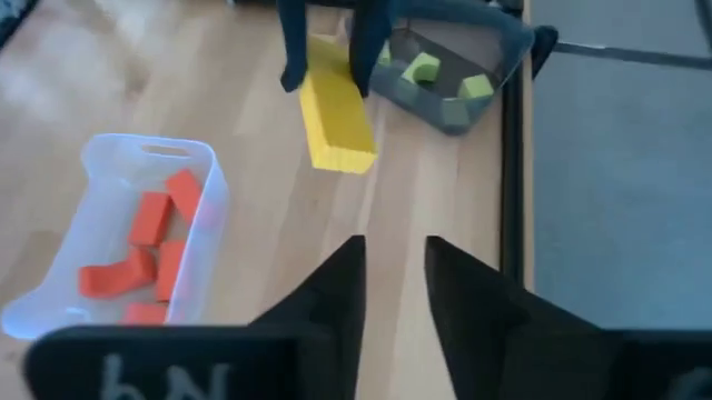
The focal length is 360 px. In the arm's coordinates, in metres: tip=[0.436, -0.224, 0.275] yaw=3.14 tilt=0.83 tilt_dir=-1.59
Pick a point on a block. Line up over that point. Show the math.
Block: pixel (335, 106)
Spot straight below the gripper: (360, 345)
Error right in the picture ≈ -0.019 m
Error up in the picture ≈ 0.072 m
Picture right, in the arm's axes = (cos(yaw), sin(yaw)) = (cos(3.14), sin(3.14)) = (-1.000, 0.002)
Picture up, in the arm's axes = (-sin(yaw), cos(yaw)) = (-0.002, -1.000)
Move = error right * picture right + error up * picture up = -0.019 * (-1.000, 0.002) + 0.072 * (-0.002, -1.000) = (0.019, -0.072) m
Goal = tip + move = (0.436, -0.224) + (0.019, -0.072) = (0.455, -0.296) m
Distance to move = sqrt(0.019^2 + (-0.072)^2) = 0.074 m
Lined up before moving (within 0.02 m)? 0.074 >= 0.02, so no
